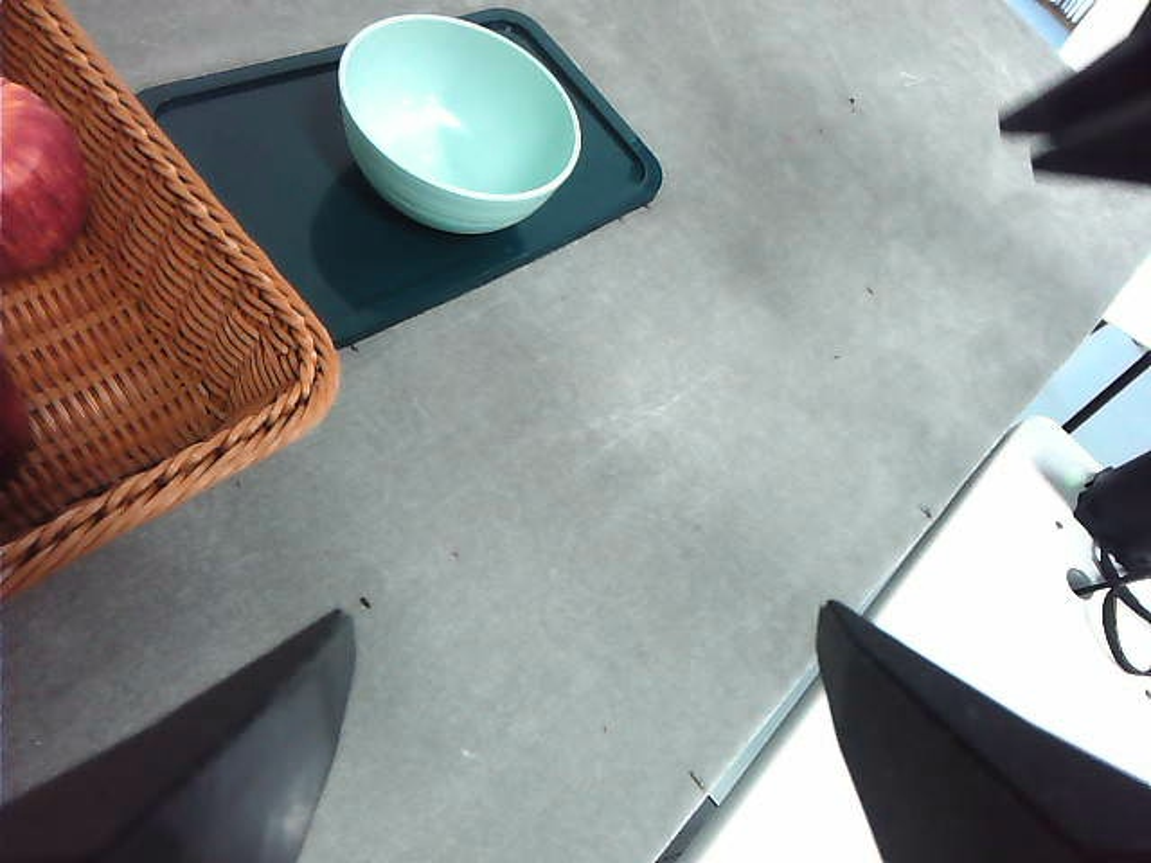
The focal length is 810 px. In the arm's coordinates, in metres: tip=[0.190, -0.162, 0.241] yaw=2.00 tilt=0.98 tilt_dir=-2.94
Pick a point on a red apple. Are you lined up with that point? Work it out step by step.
Red apple: at (42, 162)
Spot straight below the gripper: (403, 831)
Error right in the picture ~ -0.163 m
Error up in the picture ~ 0.197 m
Picture right, in the arm's axes = (cos(yaw), sin(yaw)) = (cos(2.00), sin(2.00)) = (-0.416, 0.909)
Picture up, in the arm's axes = (-sin(yaw), cos(yaw)) = (-0.909, -0.416)
Move = error right * picture right + error up * picture up = -0.163 * (-0.416, 0.909) + 0.197 * (-0.909, -0.416) = (-0.111, -0.230) m
New position = tip + move = (0.190, -0.162) + (-0.111, -0.230) = (0.079, -0.392) m
Length of the move = sqrt((-0.111)**2 + (-0.230)**2) = 0.255 m
Lined up (within 0.02 m)? 0.255 >= 0.02, so no
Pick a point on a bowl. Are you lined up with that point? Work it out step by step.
Bowl: at (461, 130)
Spot straight below the gripper: (403, 831)
Error right in the picture ~ -0.015 m (as if seen from straight overhead; perspective puts the point's pixel right of the landing spot)
Error up in the picture ~ 0.352 m
Picture right, in the arm's axes = (cos(yaw), sin(yaw)) = (cos(2.00), sin(2.00)) = (-0.416, 0.909)
Picture up, in the arm's axes = (-sin(yaw), cos(yaw)) = (-0.909, -0.416)
Move = error right * picture right + error up * picture up = -0.015 * (-0.416, 0.909) + 0.352 * (-0.909, -0.416) = (-0.314, -0.160) m
New position = tip + move = (0.190, -0.162) + (-0.314, -0.160) = (-0.124, -0.322) m
Length of the move = sqrt((-0.314)**2 + (-0.160)**2) = 0.352 m
Lined up (within 0.02 m)? 0.352 >= 0.02, so no
